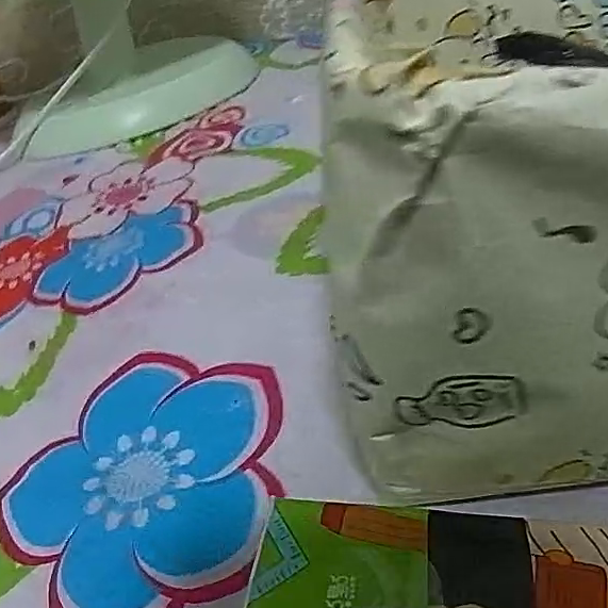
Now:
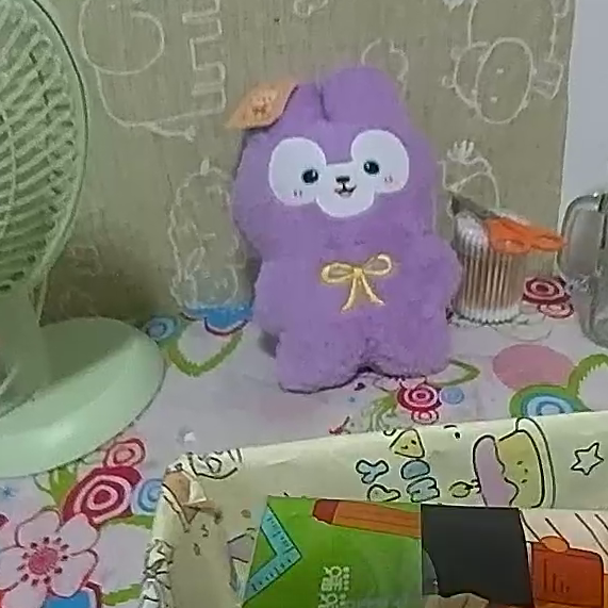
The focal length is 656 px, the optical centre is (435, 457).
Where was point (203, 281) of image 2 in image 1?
[296, 9]
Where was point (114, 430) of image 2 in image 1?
[207, 105]
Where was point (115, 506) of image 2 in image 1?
[213, 147]
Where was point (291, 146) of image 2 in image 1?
out of view
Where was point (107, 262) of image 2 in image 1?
out of view
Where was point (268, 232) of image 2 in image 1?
out of view
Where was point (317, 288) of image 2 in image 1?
out of view
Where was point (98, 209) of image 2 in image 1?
out of view
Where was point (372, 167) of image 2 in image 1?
out of view
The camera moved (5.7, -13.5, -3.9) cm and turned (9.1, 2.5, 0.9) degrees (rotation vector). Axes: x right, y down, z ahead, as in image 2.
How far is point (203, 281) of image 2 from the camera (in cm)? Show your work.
Same point in image 1: (296, 9)
Lens distortion: too large to triangulate
Estimated depth ≈ 50.3 cm
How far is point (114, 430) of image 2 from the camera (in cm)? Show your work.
Same point in image 1: (207, 105)
Lens distortion: too large to triangulate
Estimated depth ≈ 39.0 cm
